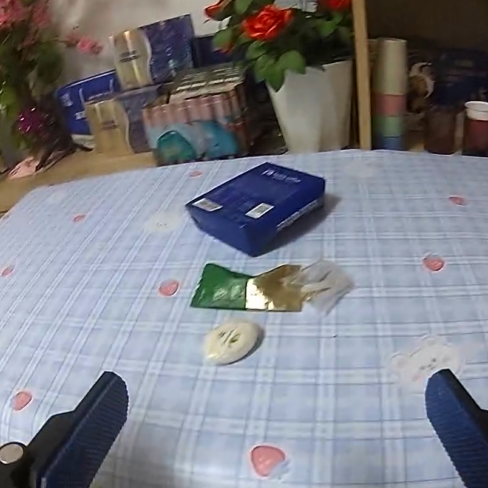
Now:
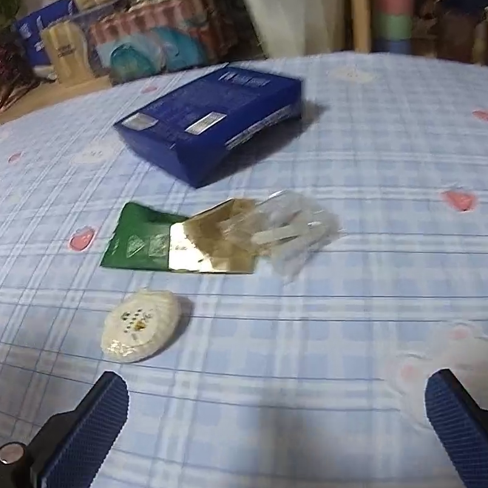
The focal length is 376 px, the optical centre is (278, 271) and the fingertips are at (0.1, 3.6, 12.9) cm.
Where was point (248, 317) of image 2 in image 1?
[301, 336]
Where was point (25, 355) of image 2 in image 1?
[134, 364]
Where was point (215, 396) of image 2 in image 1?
[285, 380]
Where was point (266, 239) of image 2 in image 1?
[310, 289]
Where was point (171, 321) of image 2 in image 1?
[252, 338]
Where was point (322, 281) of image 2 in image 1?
[345, 315]
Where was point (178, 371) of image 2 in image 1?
[259, 368]
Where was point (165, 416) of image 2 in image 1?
[252, 393]
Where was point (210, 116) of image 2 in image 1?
[262, 205]
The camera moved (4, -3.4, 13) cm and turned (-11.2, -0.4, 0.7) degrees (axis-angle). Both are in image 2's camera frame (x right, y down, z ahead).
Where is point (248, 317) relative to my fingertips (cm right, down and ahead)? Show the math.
Same point in image 1: (301, 336)
Lens distortion: small
Without the rotation = (301, 336) rotated by (11.2, 0.4, -0.7) degrees = (304, 262)
Parallax in x = 304 - 248 = 56 px
Pixels from centre = 304 - 278 = 26 px
Depth = (focal length × move right - pixels from centre × move ahead) / parallax = (376 × 4 - 26 × 13) / 56 = (1504 - 338) / 56 = 1166 / 56 = 20.8 cm
Right of the camera = (x - centre x) × depth / focal length = (248 - 278) × 20.8 / 376 = -1.7 cm
Down from the camera = (y - centre y) × depth / focal length = (317 - 271) × 20.8 / 376 = 2.5 cm
From the fingertips = (right, down, depth) - fingertips = (-1.7, 2.5, 20.8) - (0.1, 3.6, 12.9) = (-1.8, -1.1, 7.9) cm
Would closing now pinch that exact spot? no
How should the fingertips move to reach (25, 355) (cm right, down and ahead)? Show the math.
Same point in image 1: (134, 364)
Lens distortion: too large to triangulate
Depth by eye ≈ 21.0 cm
Right of the camera ≈ -17.3 cm
Down from the camera ≈ 5.8 cm
From the fingertips = (right, down, depth) - fingertips = (-17.3, 5.8, 21.0) - (0.1, 3.6, 12.9) = (-17.4, 2.2, 8.1) cm
Would closing now pinch that exact spot? no
